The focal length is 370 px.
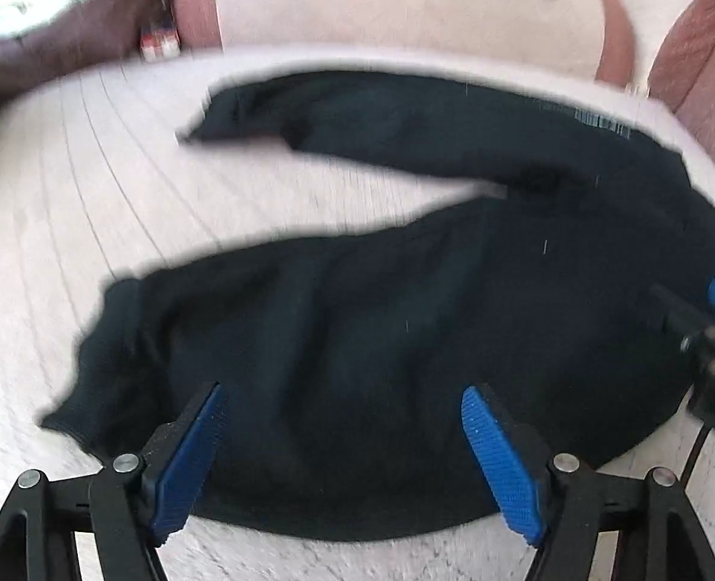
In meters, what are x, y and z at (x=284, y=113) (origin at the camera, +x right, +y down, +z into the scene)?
(-0.061, -0.150, 0.286)

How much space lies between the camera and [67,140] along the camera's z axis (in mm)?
302

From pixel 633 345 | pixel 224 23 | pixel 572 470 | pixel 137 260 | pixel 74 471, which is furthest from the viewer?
pixel 224 23

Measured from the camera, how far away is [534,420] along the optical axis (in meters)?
0.154

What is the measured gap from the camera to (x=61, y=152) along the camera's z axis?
0.287 metres

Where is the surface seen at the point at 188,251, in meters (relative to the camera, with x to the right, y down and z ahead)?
(-0.105, -0.024, 0.215)

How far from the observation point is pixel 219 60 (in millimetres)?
416

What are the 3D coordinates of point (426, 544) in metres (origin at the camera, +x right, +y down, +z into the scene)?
(0.030, 0.106, 0.128)

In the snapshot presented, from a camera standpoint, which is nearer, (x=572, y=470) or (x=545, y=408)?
(x=572, y=470)

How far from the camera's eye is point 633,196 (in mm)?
252

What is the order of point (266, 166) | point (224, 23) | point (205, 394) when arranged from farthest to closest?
1. point (224, 23)
2. point (266, 166)
3. point (205, 394)

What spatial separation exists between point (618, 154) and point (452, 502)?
0.344 metres

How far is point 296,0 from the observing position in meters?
0.418

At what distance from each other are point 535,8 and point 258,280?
1.918 feet

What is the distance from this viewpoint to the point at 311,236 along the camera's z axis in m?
0.220

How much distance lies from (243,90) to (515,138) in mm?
255

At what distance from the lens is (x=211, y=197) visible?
244mm

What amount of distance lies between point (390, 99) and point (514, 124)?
120 mm

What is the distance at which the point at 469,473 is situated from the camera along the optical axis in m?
0.145

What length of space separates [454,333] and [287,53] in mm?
445

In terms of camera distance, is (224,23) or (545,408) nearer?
(545,408)

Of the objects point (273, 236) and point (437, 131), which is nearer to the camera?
point (273, 236)

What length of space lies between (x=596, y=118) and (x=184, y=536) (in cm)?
51.4
